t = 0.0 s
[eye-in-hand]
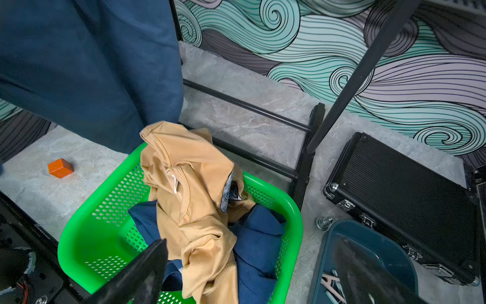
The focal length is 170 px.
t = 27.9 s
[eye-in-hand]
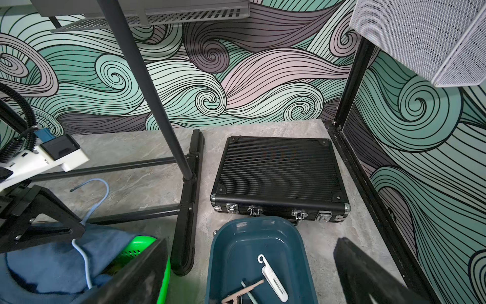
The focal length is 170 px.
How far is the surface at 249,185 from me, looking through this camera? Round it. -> Somewhere near 39 centimetres.
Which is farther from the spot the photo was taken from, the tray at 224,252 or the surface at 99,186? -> I think the surface at 99,186.
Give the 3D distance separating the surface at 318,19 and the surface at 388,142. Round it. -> They're about 35 centimetres apart.
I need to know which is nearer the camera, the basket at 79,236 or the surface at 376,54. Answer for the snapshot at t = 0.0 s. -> It looks like the surface at 376,54 is nearer.
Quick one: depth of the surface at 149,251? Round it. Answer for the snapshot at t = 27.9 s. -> The camera is 9 centimetres from the surface at 149,251.
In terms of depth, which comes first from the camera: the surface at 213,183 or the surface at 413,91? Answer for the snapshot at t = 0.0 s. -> The surface at 213,183, by the look of it.
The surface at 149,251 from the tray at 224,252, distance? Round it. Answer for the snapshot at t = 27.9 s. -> Best guess: 29 centimetres.
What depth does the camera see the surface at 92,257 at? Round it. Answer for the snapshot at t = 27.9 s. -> Approximately 25 centimetres.
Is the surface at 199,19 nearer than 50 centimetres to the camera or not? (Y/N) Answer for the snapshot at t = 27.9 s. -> Y
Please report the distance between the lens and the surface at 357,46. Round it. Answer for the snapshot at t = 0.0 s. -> 49 centimetres.
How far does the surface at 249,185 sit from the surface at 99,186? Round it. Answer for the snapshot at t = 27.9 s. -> Best guess: 45 centimetres.
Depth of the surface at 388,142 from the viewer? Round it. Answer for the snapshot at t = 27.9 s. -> Estimated at 43 centimetres.
